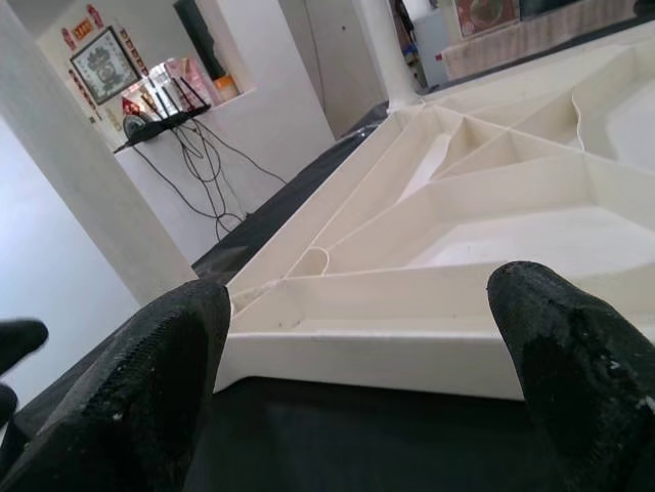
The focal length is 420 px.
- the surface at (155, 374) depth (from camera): 6.5cm
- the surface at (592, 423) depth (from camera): 6.4cm
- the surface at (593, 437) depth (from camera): 6.4cm
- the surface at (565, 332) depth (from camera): 7.1cm
